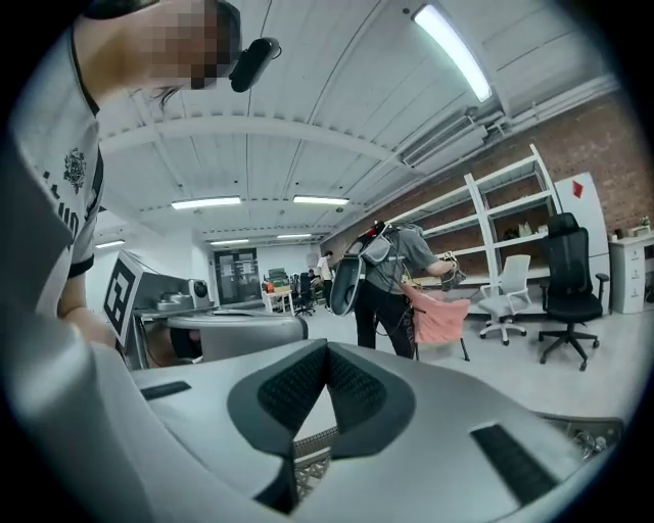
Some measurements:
In three-dimensional space, how far apart are the spot at pixel [307, 117] and the pink cloth near [441, 317]? No need to be exact. Spell it out.
=> Two hundred forty-two centimetres
Is the pink cloth near [441, 317] nearer the camera than the spot at pixel [407, 129], or is it the reverse?
=> The pink cloth near [441, 317]
From where this photo was taken, how far away is the spot at pixel [190, 260]? No need to be exact. Spell it out.
=> Three hundred fourteen centimetres
